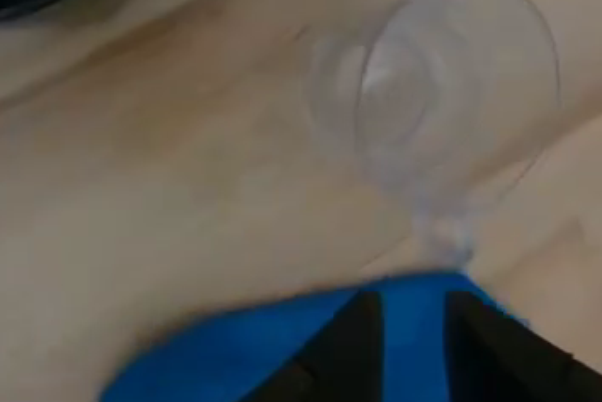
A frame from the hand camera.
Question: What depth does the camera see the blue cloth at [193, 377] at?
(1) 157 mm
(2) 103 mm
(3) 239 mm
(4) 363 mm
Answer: (3)

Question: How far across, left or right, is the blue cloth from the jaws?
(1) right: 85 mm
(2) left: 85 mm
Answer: (2)

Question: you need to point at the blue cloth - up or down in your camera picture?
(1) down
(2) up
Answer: (1)

